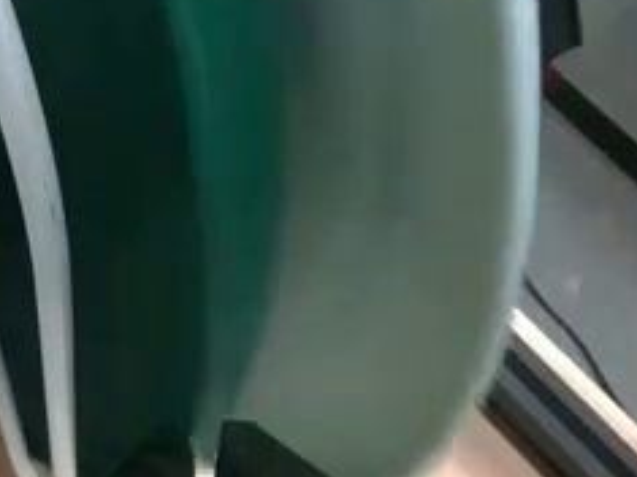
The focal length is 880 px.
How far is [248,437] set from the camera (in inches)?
3.84

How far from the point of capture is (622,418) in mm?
320

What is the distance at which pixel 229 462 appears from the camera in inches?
3.62

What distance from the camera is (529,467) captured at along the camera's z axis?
1.030 ft

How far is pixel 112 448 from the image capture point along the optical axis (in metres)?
0.130

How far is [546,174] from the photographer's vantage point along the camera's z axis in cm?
155.4

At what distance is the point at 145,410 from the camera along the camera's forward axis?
0.125m

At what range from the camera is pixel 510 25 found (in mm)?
99

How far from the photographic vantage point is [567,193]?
1.545m
